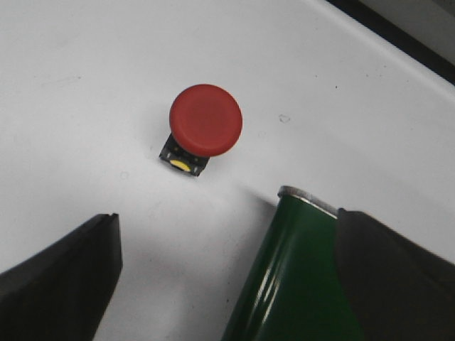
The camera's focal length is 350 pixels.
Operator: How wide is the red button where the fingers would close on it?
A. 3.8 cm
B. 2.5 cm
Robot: A. 3.8 cm
